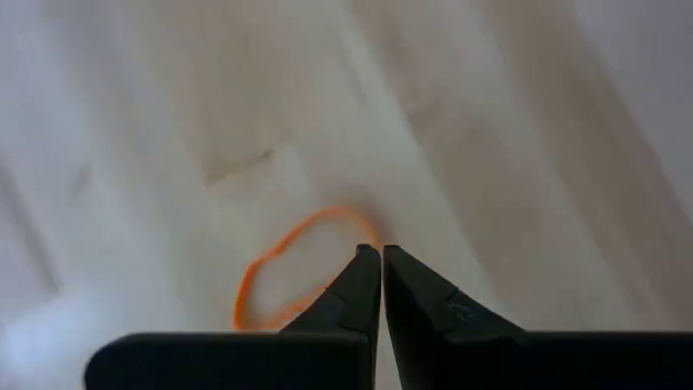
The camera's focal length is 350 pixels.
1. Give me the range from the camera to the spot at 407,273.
The spot at 407,273 is at a depth of 3.3 in.
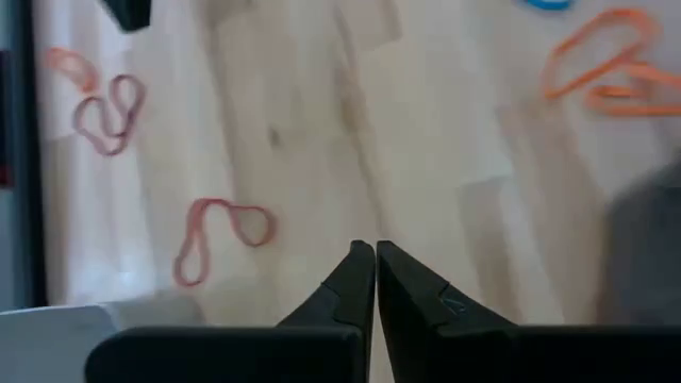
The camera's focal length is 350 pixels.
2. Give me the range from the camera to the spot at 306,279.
The spot at 306,279 is at a depth of 10.7 in.
